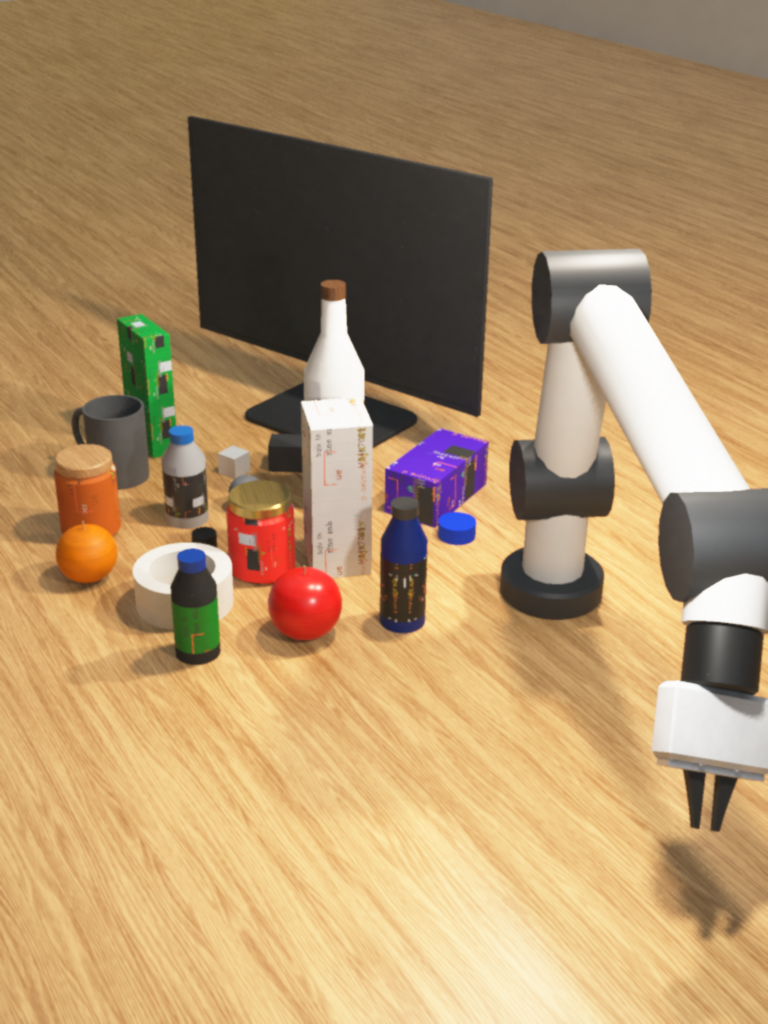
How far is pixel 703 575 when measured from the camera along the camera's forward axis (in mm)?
1046

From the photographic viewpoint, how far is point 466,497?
5.722ft

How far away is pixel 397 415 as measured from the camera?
195.7 centimetres

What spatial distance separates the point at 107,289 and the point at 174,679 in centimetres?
124.3

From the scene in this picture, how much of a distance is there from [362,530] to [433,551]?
0.122 m

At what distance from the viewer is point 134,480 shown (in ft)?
5.802

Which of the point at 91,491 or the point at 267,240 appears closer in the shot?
the point at 91,491

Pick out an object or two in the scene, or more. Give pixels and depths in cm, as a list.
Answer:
- box [337, 486]: 151.8 cm
- cylinder [457, 528]: 164.2 cm

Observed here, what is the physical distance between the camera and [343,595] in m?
1.544

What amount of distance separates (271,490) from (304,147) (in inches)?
20.79

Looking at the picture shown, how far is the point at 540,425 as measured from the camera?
141.5cm

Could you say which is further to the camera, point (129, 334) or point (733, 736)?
point (129, 334)

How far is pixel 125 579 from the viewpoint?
1.569 m

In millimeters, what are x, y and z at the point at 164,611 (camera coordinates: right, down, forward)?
(-245, 111, 1468)

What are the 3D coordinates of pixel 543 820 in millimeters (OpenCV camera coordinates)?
(147, 285, 1214)

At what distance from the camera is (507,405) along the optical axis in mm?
2017

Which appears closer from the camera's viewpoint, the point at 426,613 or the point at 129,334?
the point at 426,613

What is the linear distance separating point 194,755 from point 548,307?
1.834 feet
